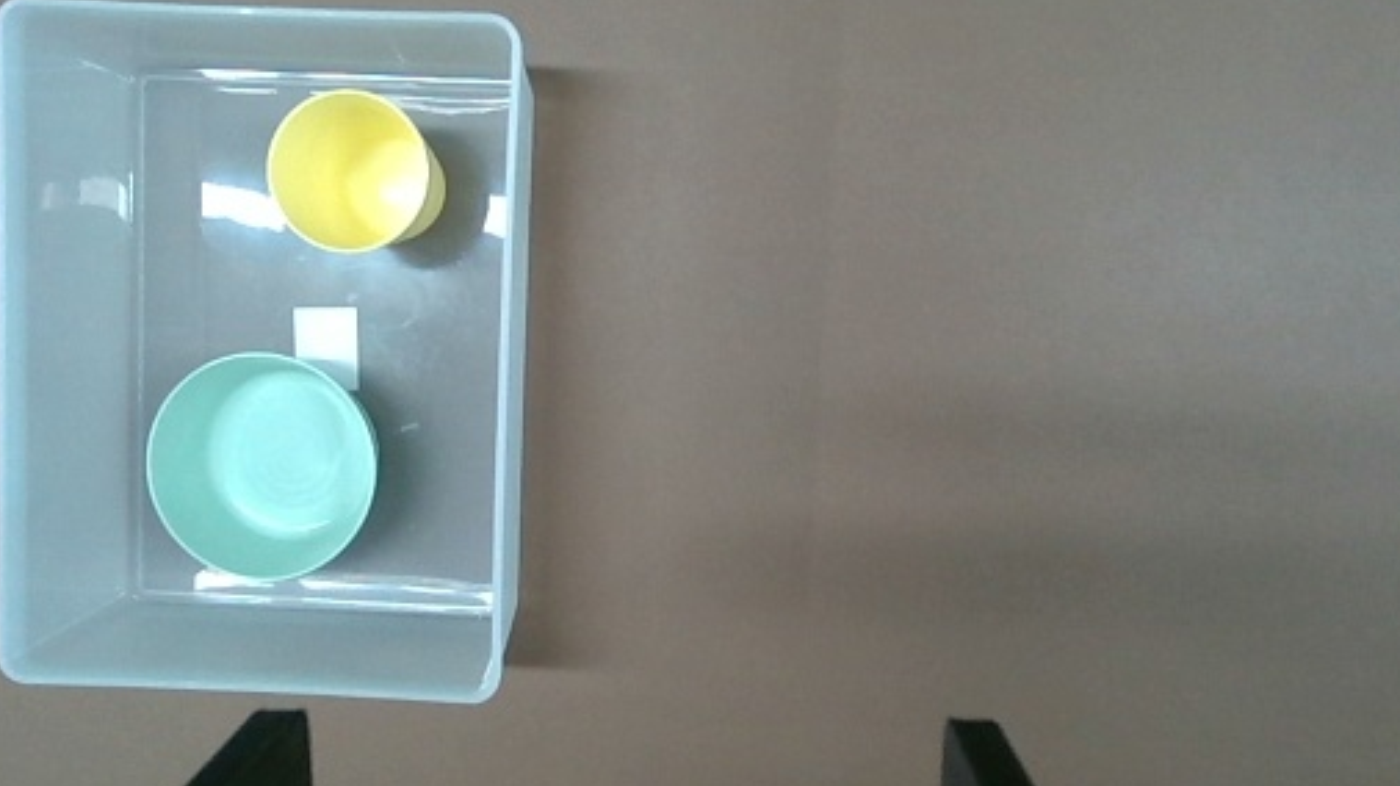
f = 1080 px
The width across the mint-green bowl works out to 4.5 inches.
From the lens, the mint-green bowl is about 23.5 inches away.
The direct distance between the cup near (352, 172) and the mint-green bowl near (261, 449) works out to 6.4 inches.
